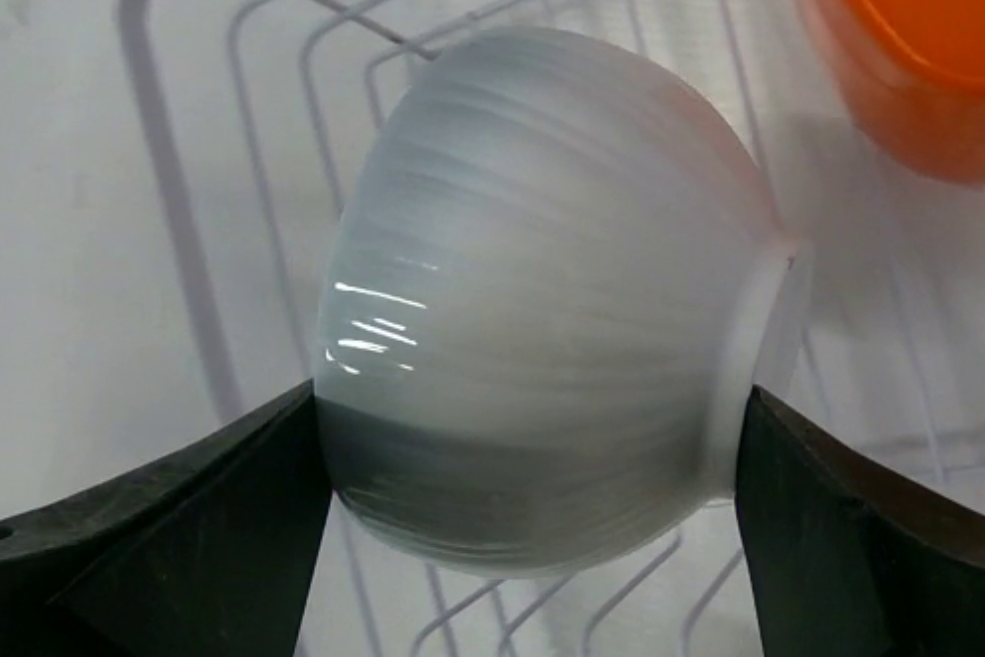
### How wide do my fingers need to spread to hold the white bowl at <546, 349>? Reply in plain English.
The white bowl at <546, 349> measures 7.4 cm across.

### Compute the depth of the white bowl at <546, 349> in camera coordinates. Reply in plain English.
In this image, the depth of the white bowl at <546, 349> is roughly 12.1 cm.

